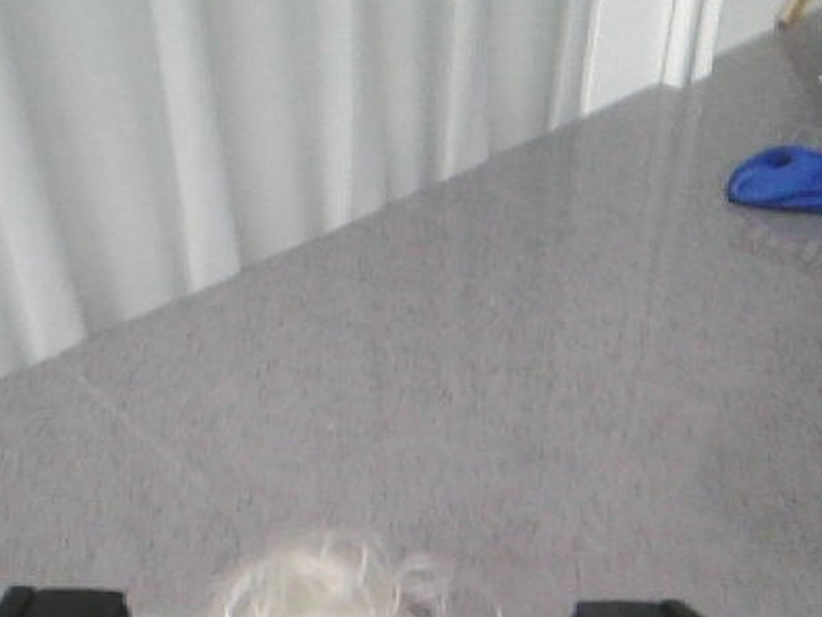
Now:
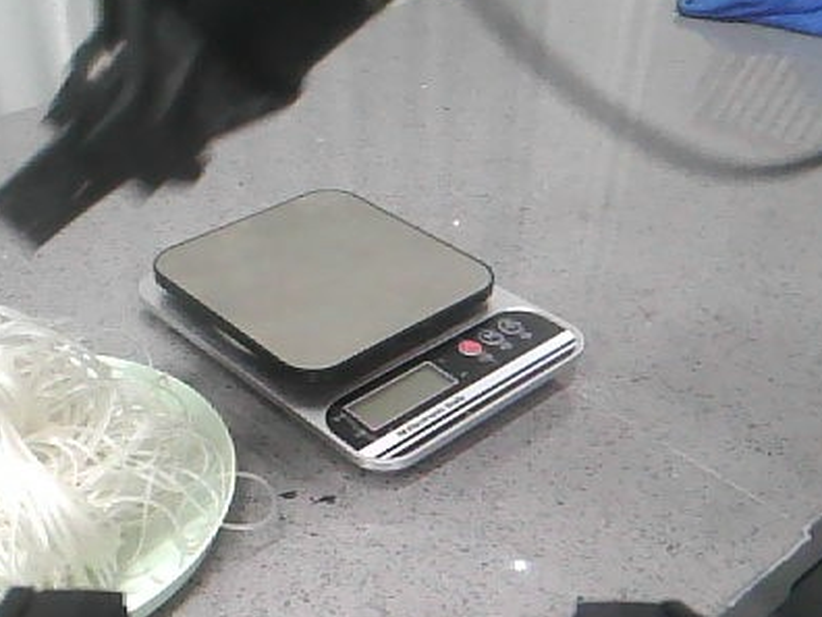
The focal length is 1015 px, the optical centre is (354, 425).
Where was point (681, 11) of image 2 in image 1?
[733, 199]
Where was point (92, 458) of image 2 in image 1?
out of view
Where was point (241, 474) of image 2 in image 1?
out of view
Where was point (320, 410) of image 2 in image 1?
out of view
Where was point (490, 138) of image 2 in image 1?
[529, 417]
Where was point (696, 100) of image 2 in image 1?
[766, 347]
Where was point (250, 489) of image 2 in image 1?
out of view
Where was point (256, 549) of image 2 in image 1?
out of view
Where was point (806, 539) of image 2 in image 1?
out of view
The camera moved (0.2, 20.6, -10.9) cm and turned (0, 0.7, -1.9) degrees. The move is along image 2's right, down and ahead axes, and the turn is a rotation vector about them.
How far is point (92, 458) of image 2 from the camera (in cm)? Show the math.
Match in image 1: out of view, so can't triangulate
Depth ≈ 38.8 cm
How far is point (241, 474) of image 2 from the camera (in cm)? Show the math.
Match in image 1: out of view, so can't triangulate
Depth ≈ 45.5 cm
